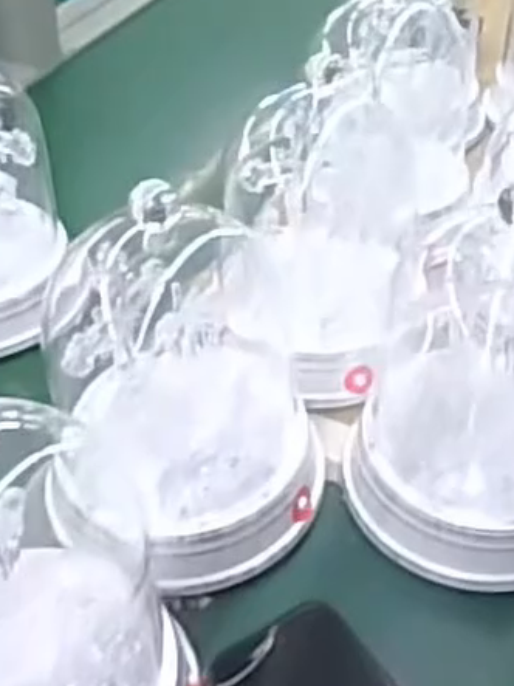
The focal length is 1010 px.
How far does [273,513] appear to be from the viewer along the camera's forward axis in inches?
21.74

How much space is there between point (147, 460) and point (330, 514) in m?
0.114

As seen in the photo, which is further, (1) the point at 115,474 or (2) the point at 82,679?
(1) the point at 115,474

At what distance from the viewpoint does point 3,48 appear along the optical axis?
3.143 feet

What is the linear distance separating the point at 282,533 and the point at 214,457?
0.055m

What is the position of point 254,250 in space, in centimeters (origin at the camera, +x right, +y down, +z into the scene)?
(-0.1, -6.1, 66.3)

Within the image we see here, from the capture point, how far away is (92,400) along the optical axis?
550 mm

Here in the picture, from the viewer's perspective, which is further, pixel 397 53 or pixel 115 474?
pixel 397 53

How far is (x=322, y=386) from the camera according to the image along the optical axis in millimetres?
640

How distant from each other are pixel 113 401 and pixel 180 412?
0.036 metres

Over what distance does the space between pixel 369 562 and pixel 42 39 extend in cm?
64.7

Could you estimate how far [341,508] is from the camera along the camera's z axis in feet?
1.951

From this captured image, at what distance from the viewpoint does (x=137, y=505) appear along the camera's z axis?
54.5cm

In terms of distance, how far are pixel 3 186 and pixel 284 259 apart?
189mm

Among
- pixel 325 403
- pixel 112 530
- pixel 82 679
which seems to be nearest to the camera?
pixel 82 679

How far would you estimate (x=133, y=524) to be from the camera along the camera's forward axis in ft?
1.783

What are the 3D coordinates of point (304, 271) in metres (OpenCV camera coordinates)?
(0.032, -0.048, 0.676)

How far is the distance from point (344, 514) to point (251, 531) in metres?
0.071

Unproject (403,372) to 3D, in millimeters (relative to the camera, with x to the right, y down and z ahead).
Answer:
(81, 16, 560)

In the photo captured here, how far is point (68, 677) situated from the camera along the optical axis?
467 millimetres

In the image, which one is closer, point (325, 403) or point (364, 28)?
point (325, 403)

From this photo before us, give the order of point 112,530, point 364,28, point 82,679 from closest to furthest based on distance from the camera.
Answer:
point 82,679 < point 112,530 < point 364,28

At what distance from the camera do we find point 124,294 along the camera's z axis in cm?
52.9
